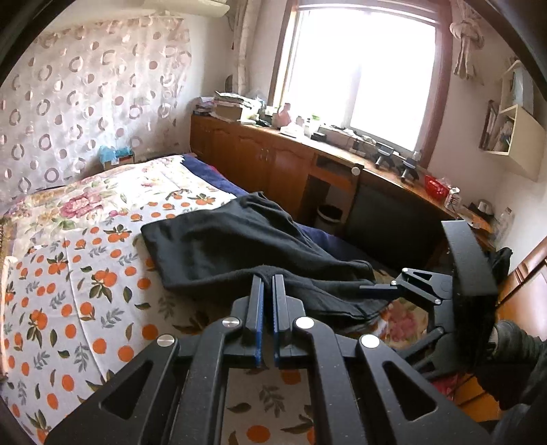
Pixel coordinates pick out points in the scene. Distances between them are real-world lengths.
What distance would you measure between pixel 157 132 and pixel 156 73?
23.61 inches

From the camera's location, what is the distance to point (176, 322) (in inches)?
8.37

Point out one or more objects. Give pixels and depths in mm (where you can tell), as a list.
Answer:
- orange-print bedsheet (68, 291)
- small bin (330, 216): 1594 mm
- long wooden cabinet (274, 161): 1466 mm
- black garment (219, 246): 295 mm

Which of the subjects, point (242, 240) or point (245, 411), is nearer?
point (245, 411)

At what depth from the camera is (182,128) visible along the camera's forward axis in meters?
1.85

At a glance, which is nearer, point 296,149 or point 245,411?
point 245,411

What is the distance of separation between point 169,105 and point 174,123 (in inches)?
7.62

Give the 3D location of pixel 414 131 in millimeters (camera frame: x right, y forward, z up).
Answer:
(1051, 1115, 711)

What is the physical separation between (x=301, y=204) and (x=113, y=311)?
1383 millimetres

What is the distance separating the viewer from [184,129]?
6.142 ft

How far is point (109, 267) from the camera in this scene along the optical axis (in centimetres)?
24.6

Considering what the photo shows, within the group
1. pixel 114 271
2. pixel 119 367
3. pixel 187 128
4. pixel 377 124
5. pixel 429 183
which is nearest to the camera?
pixel 119 367

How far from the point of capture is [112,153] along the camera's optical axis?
53.30 inches

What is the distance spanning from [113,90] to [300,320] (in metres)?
2.06

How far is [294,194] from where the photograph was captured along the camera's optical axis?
1.48m

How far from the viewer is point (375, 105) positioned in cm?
122.6

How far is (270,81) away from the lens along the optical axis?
1583 millimetres

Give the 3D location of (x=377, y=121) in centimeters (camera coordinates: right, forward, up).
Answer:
(82.2, 127.7, 82.7)
